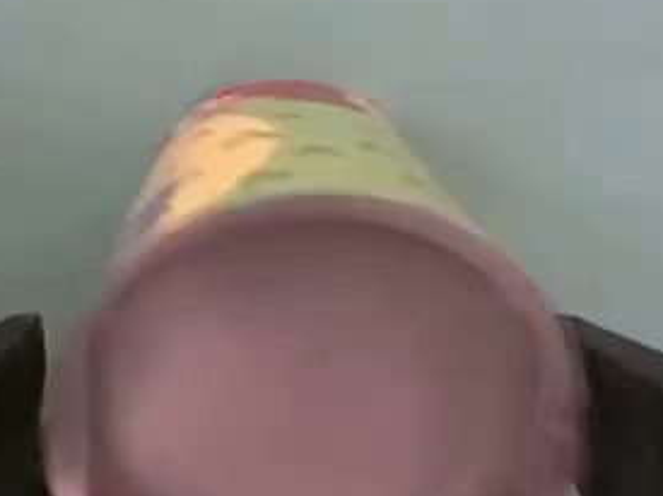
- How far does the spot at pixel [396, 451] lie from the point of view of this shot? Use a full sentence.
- The distance between the lens and the spot at pixel [396, 451] is 4.0 inches.
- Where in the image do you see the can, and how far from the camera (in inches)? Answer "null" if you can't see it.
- [314, 372], 3.8 inches
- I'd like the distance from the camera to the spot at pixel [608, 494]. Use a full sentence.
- The spot at pixel [608, 494] sits 3.8 inches from the camera.
